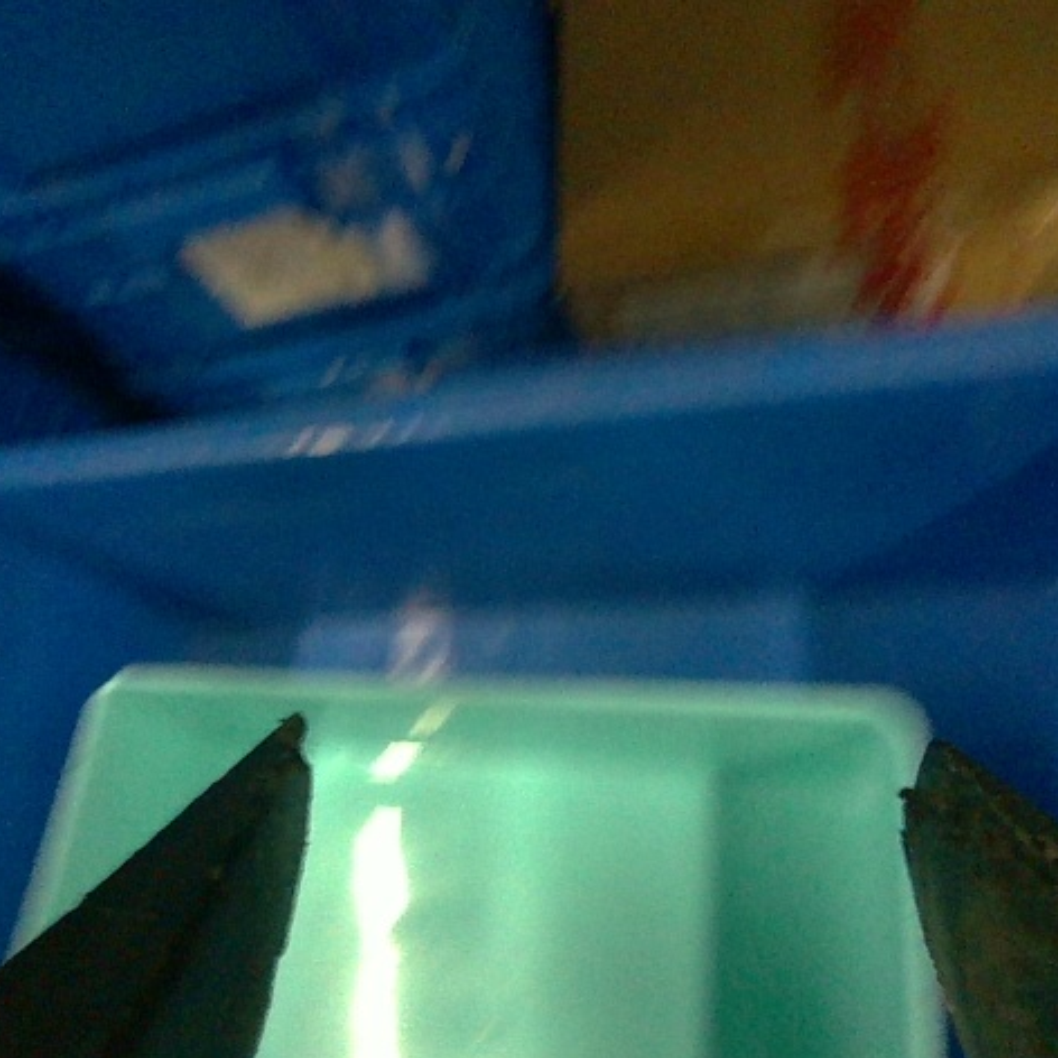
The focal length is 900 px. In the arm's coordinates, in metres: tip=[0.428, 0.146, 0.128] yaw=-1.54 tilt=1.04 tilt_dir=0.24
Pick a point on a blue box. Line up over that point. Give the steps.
Blue box: pixel (171, 162)
Where the gripper would land: (795, 941)
Error right in the image ~ -0.249 m
Error up in the image ~ 0.349 m
Image right, in the arm's axes = (cos(yaw), sin(yaw)) = (cos(-1.54), sin(-1.54)) = (0.031, -1.000)
Image up, in the arm's axes = (-sin(yaw), cos(yaw)) = (1.000, 0.031)
Move = error right * image right + error up * image up = -0.249 * (0.031, -1.000) + 0.349 * (1.000, 0.031) = (0.341, 0.260) m
Goal = tip + move = (0.428, 0.146) + (0.341, 0.260) = (0.769, 0.406) m
Distance to move = sqrt(0.341**2 + 0.260**2) = 0.429 m
Already lined up (within 0.02 m)? 0.429 >= 0.02, so no
